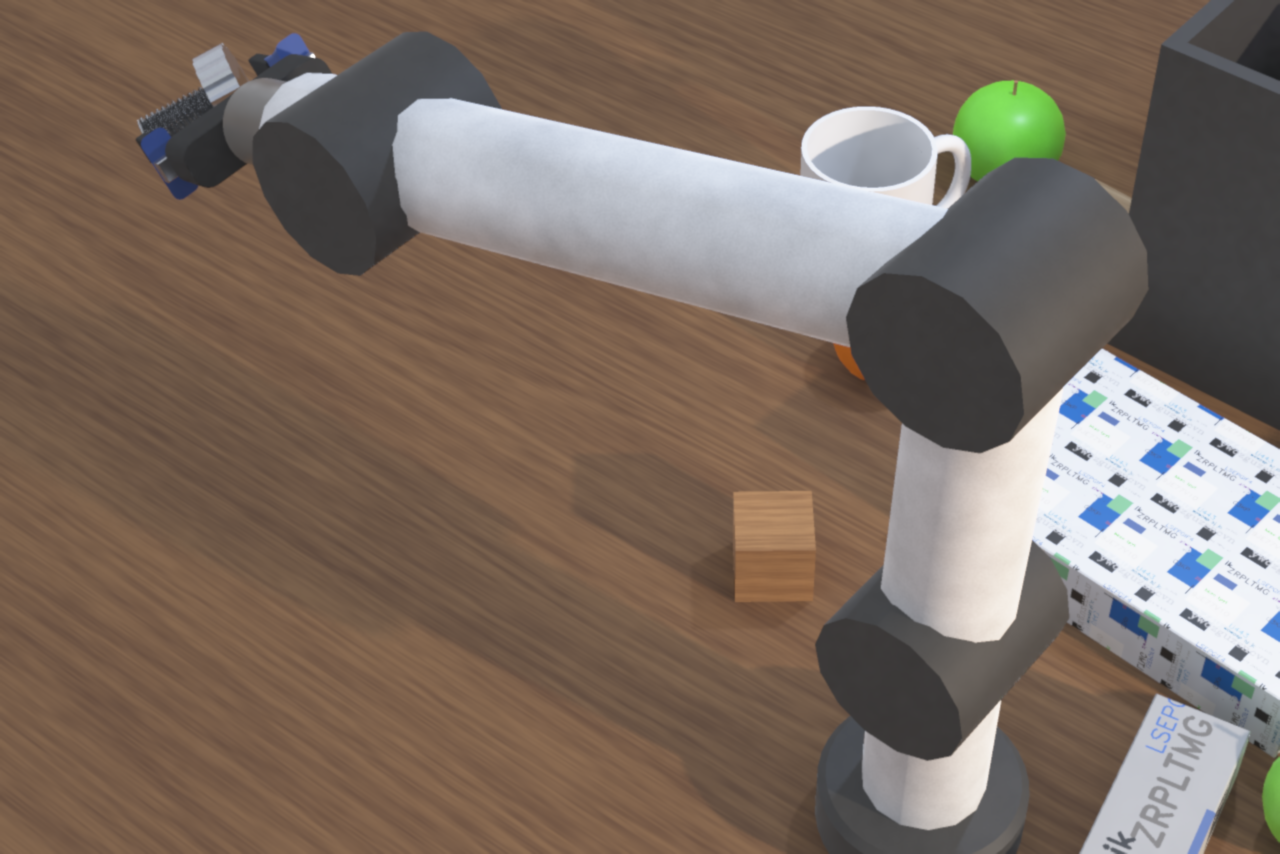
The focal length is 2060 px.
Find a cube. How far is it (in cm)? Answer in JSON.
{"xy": [773, 546], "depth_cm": 109.4}
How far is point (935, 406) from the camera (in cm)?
76.2
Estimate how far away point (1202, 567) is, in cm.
107.5
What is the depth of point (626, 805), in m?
1.03
